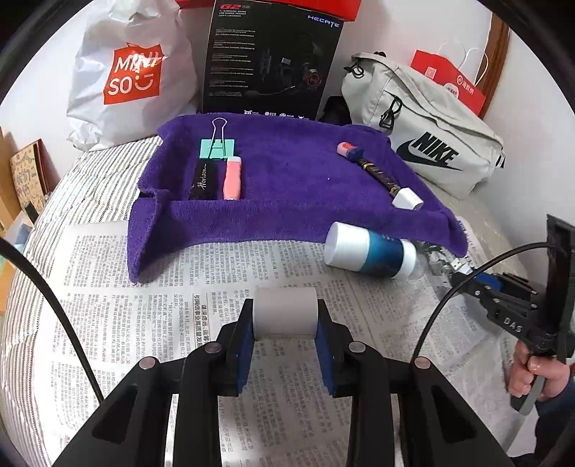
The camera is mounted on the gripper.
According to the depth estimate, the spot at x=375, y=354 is 72 mm from the camera.
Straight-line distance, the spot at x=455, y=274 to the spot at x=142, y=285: 305 mm.
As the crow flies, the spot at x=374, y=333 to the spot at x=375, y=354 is 88 mm.
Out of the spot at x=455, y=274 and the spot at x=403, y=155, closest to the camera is the spot at x=455, y=274.
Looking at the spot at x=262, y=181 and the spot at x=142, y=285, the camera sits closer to the spot at x=142, y=285.
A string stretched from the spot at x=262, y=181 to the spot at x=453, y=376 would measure 272 mm.
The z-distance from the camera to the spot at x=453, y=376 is 126 mm.
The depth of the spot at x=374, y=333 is 150 mm.
